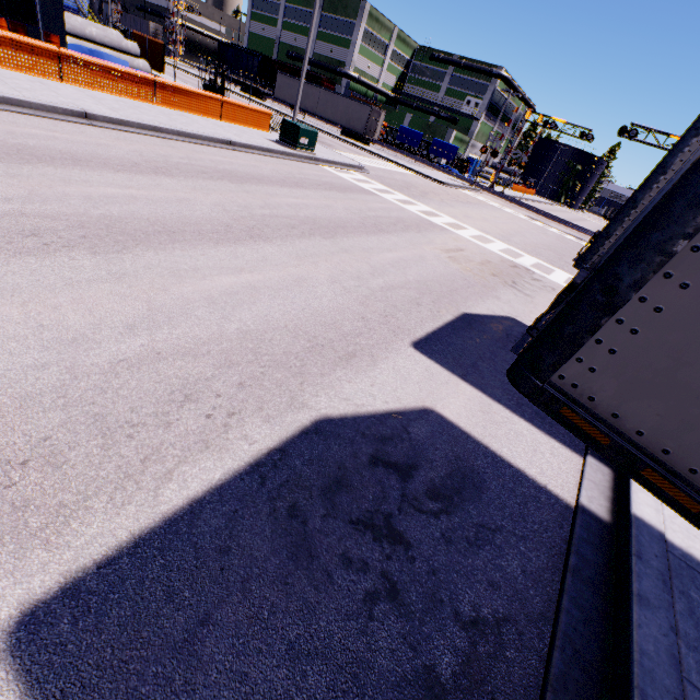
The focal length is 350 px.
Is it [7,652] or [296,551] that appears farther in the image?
[296,551]

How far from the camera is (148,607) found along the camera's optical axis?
82.0 inches

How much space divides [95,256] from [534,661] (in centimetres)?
648

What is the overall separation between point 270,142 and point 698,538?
1958cm

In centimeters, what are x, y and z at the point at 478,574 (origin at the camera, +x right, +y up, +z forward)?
(106, -186, 290)

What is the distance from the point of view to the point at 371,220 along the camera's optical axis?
1180 cm

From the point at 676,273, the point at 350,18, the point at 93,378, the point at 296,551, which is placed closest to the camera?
the point at 676,273

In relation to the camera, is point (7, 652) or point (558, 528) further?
point (558, 528)

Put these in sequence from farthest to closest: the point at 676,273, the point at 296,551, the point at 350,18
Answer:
the point at 350,18 → the point at 296,551 → the point at 676,273

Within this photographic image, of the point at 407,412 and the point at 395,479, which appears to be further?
the point at 407,412

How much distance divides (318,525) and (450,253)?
10.5m

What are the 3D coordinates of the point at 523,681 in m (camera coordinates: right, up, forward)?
(1.18, -2.26, 2.38)

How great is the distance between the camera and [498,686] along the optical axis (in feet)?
7.60

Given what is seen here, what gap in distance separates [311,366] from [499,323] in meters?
5.12

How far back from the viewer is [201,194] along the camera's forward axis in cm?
848

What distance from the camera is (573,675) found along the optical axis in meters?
2.45

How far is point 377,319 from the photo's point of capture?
6.04 m

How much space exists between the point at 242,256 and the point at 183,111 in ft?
49.5

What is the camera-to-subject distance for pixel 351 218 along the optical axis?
36.7 feet

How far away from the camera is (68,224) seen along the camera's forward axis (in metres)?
5.36

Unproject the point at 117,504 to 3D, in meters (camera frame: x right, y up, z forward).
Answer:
(-1.64, -1.09, 2.47)

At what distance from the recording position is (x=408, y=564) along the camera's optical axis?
2.78 m

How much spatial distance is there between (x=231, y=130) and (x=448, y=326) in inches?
610
